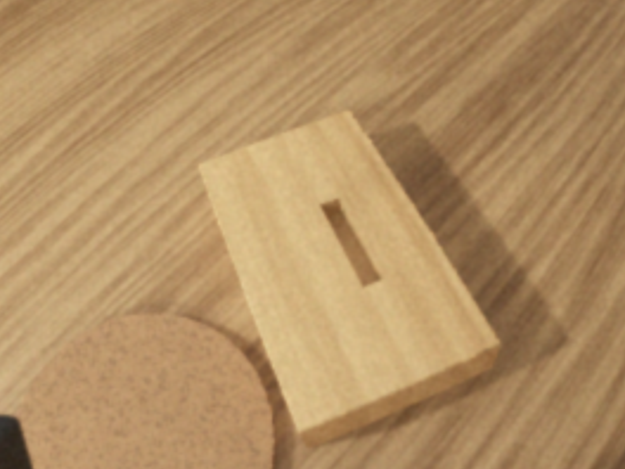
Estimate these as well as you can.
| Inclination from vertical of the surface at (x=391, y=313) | 90° |
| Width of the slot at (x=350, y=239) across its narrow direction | 0.7 centimetres |
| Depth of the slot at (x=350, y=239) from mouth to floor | 0.8 centimetres |
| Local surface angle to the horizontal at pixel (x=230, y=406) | 0° |
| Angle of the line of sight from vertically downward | 37° |
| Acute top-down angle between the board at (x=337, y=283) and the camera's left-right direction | 69° |
